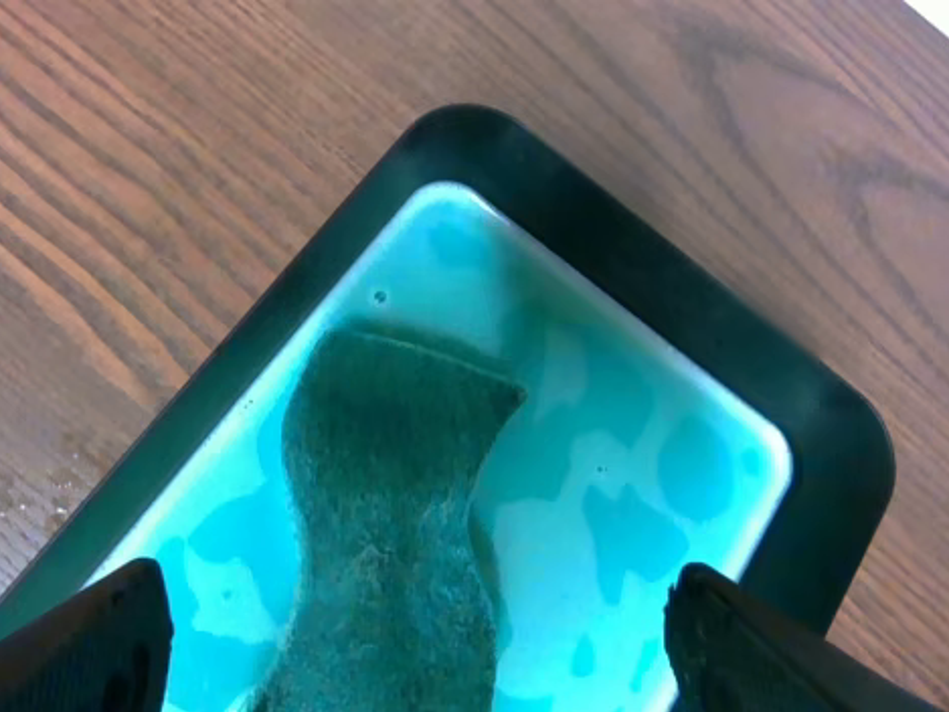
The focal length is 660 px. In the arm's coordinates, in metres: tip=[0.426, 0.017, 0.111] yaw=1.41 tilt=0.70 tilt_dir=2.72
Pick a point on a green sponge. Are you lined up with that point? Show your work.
Green sponge: at (399, 411)
Where the gripper would land, going straight down: (349, 556)
Offset right in the picture ≈ 0.013 m
Offset up in the picture ≈ 0.040 m
Picture right, in the arm's axes = (cos(yaw), sin(yaw)) = (cos(1.41), sin(1.41)) = (0.160, 0.987)
Picture up, in the arm's axes = (-sin(yaw), cos(yaw)) = (-0.987, 0.160)
Move = offset right × picture right + offset up × picture up = 0.013 × (0.160, 0.987) + 0.040 × (-0.987, 0.160) = (-0.037, 0.019) m
Target = tip + move = (0.426, 0.017) + (-0.037, 0.019) = (0.389, 0.036) m
Distance to move = √((-0.037)² + 0.019²) = 0.042 m
Lined up (within 0.02 m)? 0.042 ≥ 0.02, so no
